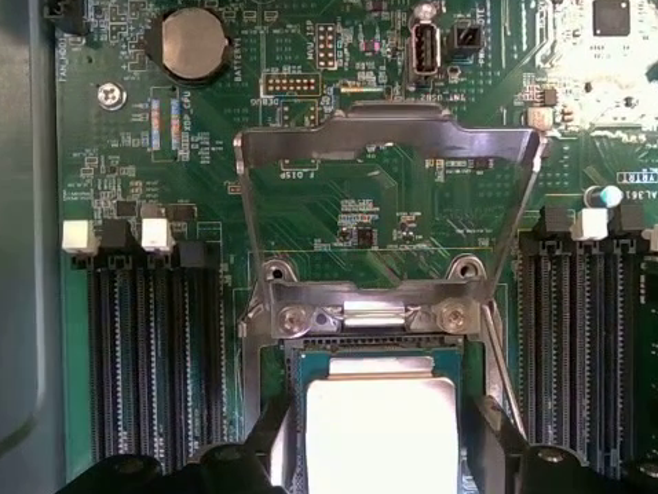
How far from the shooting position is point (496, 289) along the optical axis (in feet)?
0.520

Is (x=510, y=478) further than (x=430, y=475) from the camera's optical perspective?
No

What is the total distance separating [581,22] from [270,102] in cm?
9.5

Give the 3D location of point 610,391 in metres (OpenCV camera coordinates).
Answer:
(0.082, 0.042, 0.156)

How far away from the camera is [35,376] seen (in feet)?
0.492

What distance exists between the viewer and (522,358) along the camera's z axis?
0.517ft

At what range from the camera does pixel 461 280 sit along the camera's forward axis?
15.7 cm

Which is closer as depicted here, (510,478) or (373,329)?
(510,478)

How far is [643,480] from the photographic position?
8.9 cm

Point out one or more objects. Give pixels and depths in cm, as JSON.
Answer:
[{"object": "cpu", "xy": [379, 453], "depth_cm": 14.1}, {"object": "coin battery", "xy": [193, 41], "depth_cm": 15.2}, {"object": "green motherboard", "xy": [355, 201], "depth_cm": 15.8}, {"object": "dark socket", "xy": [369, 314], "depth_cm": 15.3}]

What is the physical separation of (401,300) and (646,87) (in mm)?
97

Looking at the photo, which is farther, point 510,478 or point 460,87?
point 460,87

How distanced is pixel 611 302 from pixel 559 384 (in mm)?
28

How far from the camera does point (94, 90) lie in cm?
15.7

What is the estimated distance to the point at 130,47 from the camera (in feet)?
0.515

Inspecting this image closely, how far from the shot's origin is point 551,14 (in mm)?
156

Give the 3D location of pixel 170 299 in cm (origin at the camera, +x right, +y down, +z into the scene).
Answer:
(-4.5, 1.5, 15.6)

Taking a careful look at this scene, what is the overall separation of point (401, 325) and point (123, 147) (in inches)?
3.75
